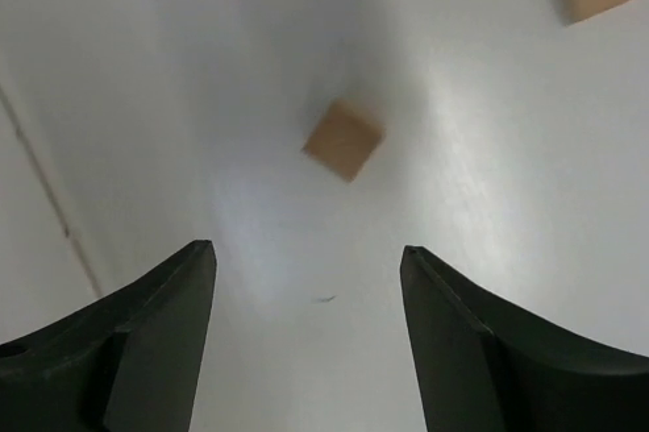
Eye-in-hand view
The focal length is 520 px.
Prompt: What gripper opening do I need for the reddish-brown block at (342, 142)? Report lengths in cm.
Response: 2.9 cm

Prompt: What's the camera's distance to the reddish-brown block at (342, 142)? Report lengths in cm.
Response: 24.8 cm

